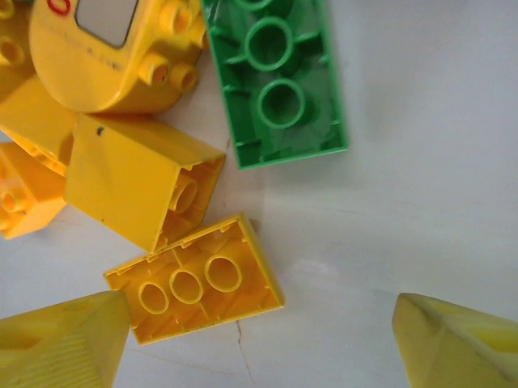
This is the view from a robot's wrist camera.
Reading the photo right to left like a line of Arabic text, do you come to the rounded yellow lego at (126,61) after or before the photo's centre? after
In this frame rotated by 180 degrees, is the rounded yellow lego at (126,61) to the left or right of the green brick at (270,44)? right
